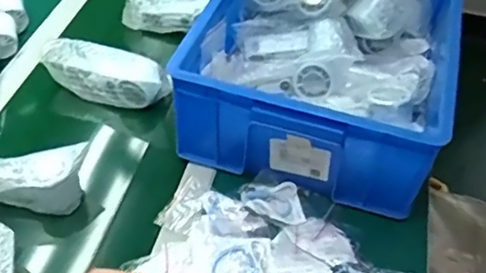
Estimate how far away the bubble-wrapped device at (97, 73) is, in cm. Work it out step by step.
Opposite edges: (40, 60), (172, 90)
Actual size ≈ 20.8 cm
Apparent size = √((172 - 40)² + (90 - 60)²) = 135 px
Focal length ≈ 560 px
Depth = focal length · actual size / apparent size = 560 · 20.8 / 135 = 86.3 cm
